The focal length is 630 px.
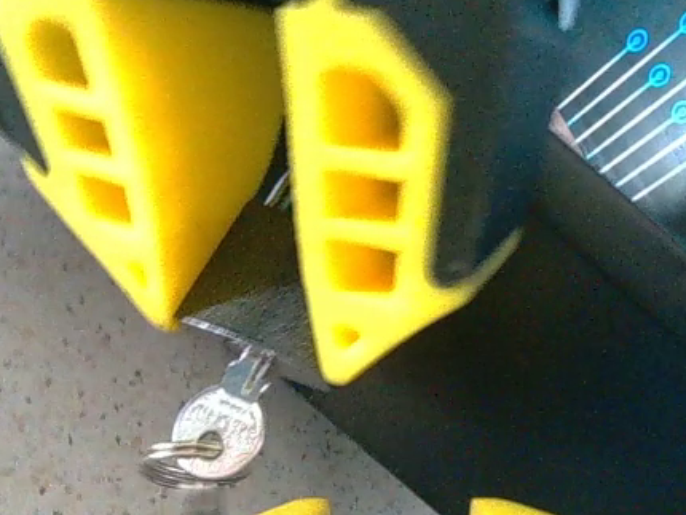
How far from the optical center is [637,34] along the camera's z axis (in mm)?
504

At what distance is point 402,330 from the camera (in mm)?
91

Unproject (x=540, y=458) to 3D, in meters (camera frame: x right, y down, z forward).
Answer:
(0.050, 0.051, 0.152)

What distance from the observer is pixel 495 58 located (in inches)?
2.45

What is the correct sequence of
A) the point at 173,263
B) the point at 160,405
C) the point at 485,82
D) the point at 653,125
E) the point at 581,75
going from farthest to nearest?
the point at 581,75 > the point at 653,125 > the point at 160,405 > the point at 173,263 > the point at 485,82

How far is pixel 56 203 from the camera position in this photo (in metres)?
0.108

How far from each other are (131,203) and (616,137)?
50.4 centimetres

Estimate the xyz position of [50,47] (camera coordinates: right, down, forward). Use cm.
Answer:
(-3.9, -2.8, 8.8)

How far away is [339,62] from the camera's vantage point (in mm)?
68

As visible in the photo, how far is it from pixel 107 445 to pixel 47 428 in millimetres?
20

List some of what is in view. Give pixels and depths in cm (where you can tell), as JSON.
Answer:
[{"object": "padlock", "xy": [262, 310], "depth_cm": 10.8}, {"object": "silvery key", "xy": [219, 426], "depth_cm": 11.1}, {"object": "thin split ring", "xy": [173, 466]}]

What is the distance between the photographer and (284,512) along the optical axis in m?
0.084

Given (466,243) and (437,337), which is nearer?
(466,243)

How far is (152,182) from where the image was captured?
9.7 centimetres

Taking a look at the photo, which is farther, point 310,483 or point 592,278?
point 310,483

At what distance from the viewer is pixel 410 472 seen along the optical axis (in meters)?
0.171

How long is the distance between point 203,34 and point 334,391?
0.350 ft
